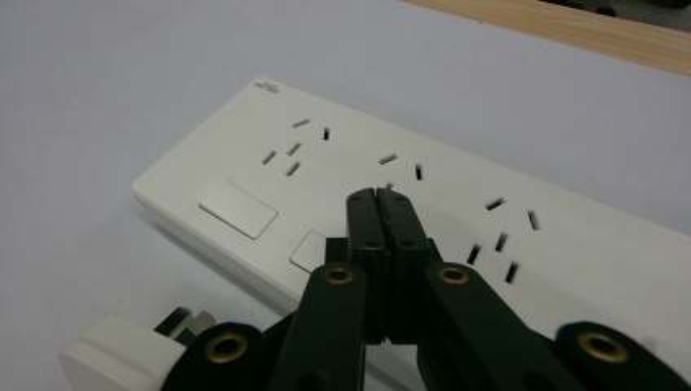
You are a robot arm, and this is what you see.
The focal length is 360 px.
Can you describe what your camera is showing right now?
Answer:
A long white power strip with slotted outlets and flat switches lies on a pale surface. My black gripper reaches in from the bottom with its jaws together, and a white plug sits near the lower left. A strip of light wood-coloured material runs across the top right corner.
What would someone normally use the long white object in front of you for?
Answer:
Supplying power to electrical devices
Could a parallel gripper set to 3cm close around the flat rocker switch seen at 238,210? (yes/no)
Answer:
Yes
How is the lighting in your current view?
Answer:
The lighting is rather dim and flat, but the main objects are still easy to make out.
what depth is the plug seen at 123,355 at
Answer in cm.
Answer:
9.4cm
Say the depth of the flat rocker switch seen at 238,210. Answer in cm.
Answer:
13.1cm
